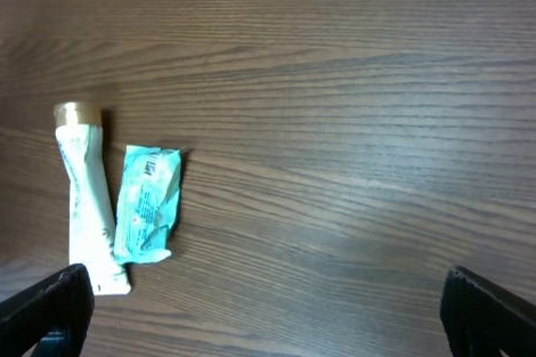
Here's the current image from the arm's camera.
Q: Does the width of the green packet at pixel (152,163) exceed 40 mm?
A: Yes.
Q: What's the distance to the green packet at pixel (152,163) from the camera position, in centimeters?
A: The green packet at pixel (152,163) sits about 36.8 cm away.
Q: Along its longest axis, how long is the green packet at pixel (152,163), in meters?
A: It comes to about 0.118 m.
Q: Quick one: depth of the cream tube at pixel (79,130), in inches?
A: 15.4 in, roughly.
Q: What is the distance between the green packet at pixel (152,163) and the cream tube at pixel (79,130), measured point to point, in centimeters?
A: Around 9.4 cm.
